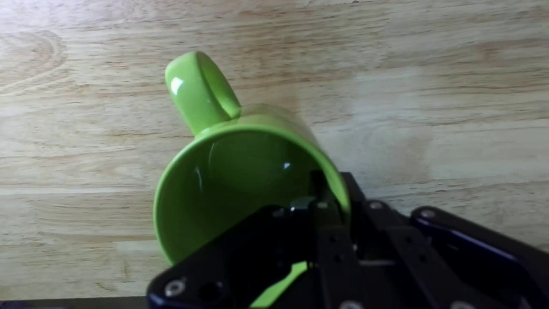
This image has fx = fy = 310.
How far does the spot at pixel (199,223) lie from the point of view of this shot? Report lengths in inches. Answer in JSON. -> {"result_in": 7.2}
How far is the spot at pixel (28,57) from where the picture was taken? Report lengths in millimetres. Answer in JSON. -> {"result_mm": 267}
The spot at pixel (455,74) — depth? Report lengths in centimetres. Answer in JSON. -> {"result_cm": 25.8}
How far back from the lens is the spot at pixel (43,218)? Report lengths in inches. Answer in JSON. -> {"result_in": 12.5}
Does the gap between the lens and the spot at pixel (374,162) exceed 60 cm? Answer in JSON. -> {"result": false}
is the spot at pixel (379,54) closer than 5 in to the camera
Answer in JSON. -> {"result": false}
